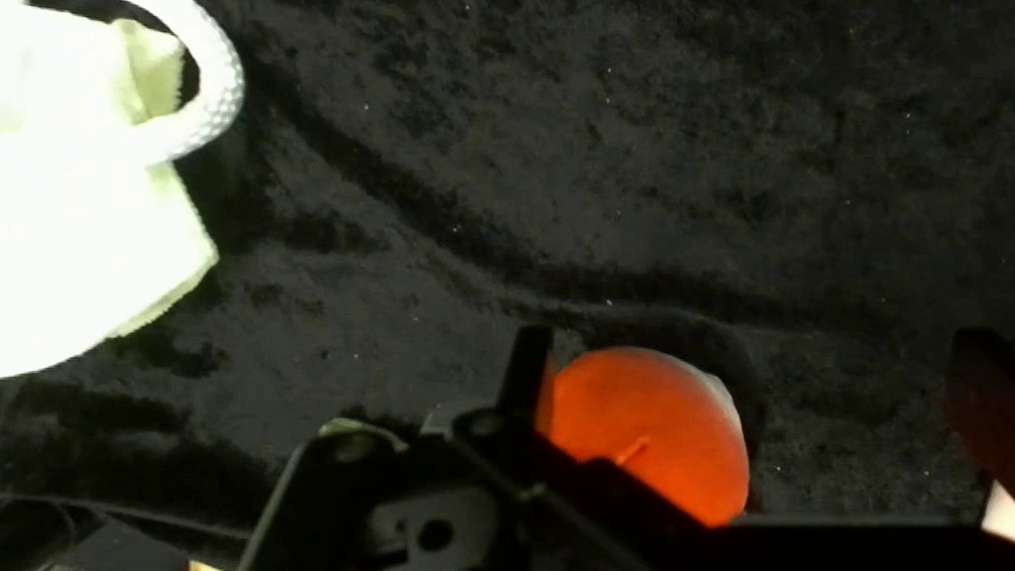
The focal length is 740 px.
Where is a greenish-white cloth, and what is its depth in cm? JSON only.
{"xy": [89, 244], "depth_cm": 24.9}
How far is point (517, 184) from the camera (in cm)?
27.2
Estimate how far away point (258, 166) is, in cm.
28.4
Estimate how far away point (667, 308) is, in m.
0.275
